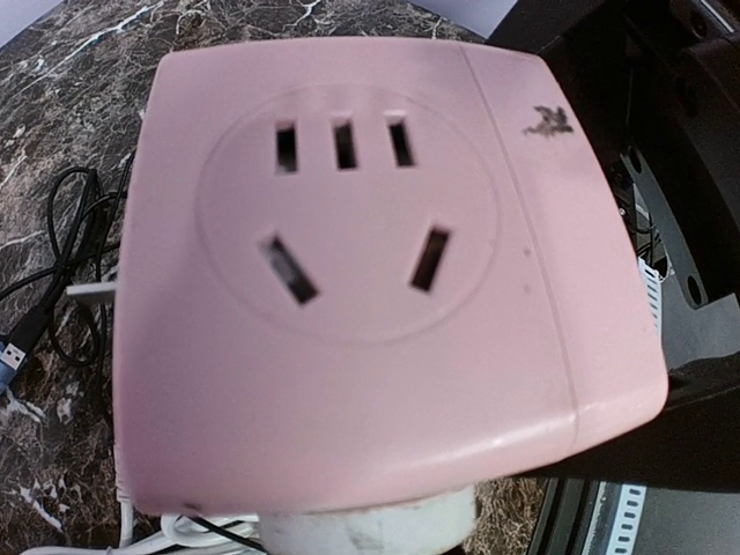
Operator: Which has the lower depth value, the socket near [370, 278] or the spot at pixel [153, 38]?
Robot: The socket near [370, 278]
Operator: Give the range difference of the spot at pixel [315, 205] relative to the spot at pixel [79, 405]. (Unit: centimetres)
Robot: About -15.9 centimeters
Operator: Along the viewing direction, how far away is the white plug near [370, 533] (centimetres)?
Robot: About 4.4 centimeters
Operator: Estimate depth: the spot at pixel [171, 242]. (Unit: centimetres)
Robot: About 3.5 centimeters
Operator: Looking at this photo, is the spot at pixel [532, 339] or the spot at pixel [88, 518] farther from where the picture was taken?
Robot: The spot at pixel [88, 518]
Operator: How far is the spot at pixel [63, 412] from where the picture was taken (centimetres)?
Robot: About 19.1 centimeters
